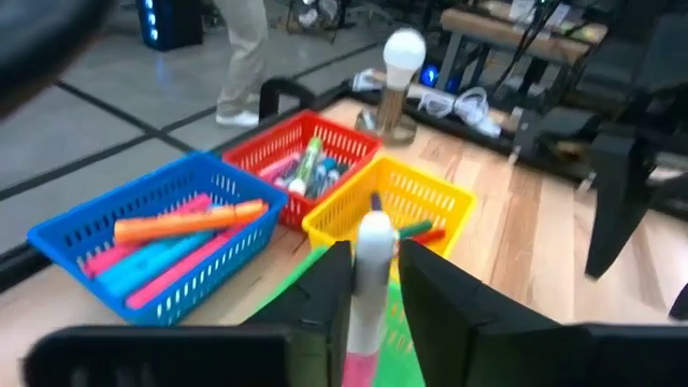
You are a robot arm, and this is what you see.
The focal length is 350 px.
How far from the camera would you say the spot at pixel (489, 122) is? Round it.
23 inches
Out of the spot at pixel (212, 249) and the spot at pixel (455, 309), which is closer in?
the spot at pixel (455, 309)
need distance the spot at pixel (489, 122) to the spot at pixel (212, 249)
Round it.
20 inches
